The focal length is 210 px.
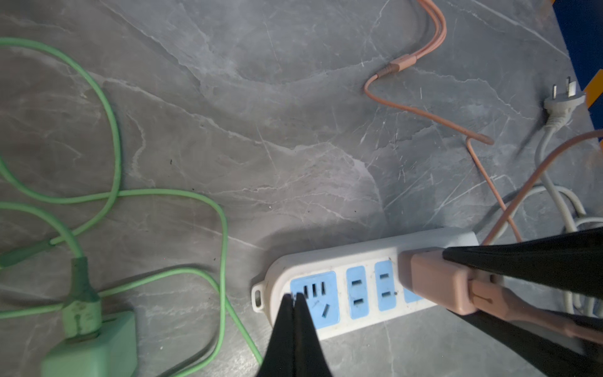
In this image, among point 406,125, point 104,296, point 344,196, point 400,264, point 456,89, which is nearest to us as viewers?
point 104,296

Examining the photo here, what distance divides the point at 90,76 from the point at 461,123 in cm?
33.0

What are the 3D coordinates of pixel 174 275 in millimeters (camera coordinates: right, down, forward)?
(-85, 60, 149)

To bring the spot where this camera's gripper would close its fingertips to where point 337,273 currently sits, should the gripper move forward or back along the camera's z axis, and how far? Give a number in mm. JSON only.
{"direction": "forward", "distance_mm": 57}

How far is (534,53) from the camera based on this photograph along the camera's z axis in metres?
0.277

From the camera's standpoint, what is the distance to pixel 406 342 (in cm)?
19.7

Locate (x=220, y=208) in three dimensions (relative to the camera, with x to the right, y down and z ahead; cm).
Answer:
(-5.3, 1.6, 15.0)

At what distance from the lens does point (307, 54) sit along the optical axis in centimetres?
18.9

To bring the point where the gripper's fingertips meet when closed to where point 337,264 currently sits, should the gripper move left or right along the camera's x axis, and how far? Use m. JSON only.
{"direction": "right", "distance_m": 0.031}

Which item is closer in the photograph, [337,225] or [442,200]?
[337,225]

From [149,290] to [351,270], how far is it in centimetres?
14.2

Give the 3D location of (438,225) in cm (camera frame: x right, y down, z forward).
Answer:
(14.6, 3.9, 21.6)

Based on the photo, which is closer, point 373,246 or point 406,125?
point 373,246

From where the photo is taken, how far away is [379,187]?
0.656ft

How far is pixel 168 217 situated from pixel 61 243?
0.062m

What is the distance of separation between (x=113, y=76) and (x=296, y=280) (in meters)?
0.183

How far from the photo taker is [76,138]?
0.456 feet

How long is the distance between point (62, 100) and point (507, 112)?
0.427 m

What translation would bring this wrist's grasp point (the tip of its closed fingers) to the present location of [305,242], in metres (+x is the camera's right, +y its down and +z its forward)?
(0.008, -0.005, 0.082)

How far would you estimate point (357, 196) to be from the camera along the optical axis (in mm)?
193

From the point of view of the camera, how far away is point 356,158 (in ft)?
0.641

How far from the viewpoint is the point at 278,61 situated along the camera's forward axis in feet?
0.593

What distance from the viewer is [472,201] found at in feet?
0.758

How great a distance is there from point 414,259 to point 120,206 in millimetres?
208

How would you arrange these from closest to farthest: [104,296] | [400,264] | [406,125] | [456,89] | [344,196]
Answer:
[104,296]
[400,264]
[344,196]
[406,125]
[456,89]

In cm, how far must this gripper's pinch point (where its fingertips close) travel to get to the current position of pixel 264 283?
7.7

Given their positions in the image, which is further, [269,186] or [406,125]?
[406,125]
